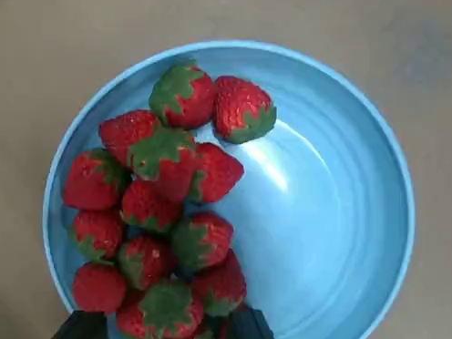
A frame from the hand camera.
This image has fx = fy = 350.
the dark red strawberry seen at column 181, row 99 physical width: 3 cm
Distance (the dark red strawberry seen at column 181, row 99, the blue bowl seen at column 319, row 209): 10 cm
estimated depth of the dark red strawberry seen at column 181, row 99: 16 cm
